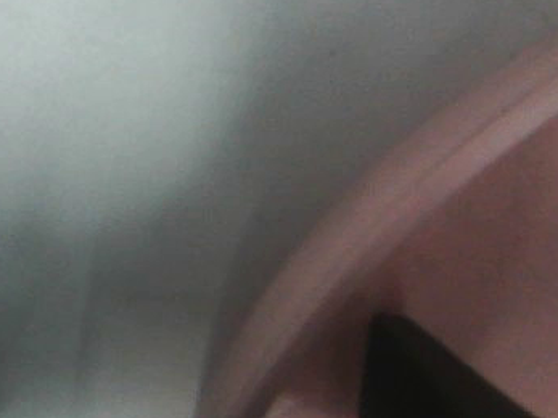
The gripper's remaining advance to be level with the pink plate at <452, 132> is 7 mm.
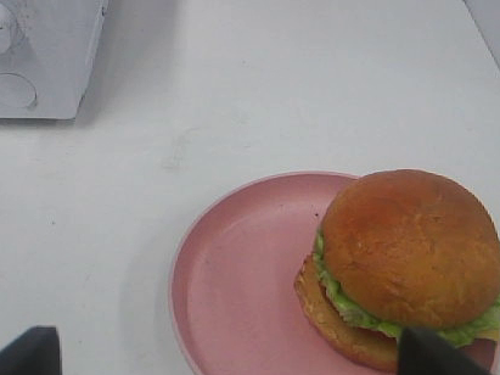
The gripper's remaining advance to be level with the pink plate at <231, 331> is 236 mm.
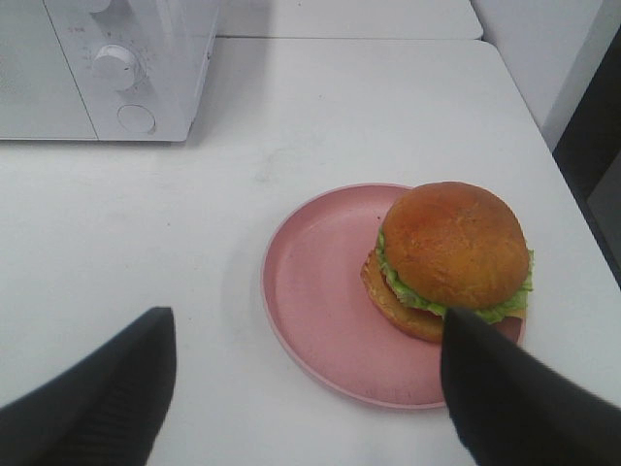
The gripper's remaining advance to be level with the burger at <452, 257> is 179 mm.
